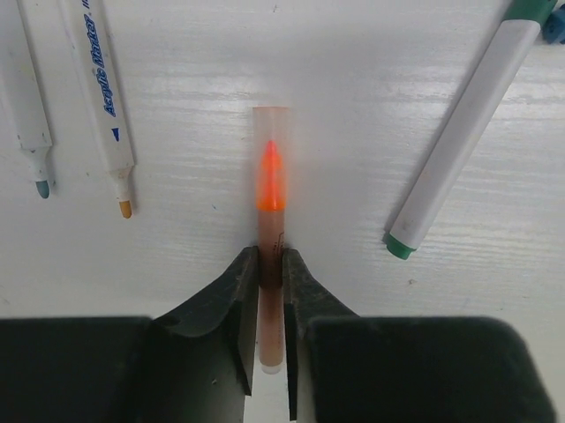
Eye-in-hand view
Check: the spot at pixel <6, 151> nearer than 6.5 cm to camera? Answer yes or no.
no

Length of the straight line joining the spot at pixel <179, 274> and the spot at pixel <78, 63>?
around 9.0 cm

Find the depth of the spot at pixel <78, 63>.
around 11.7 cm

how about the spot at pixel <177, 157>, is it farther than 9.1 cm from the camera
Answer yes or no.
yes

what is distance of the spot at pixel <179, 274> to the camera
around 15.5 cm

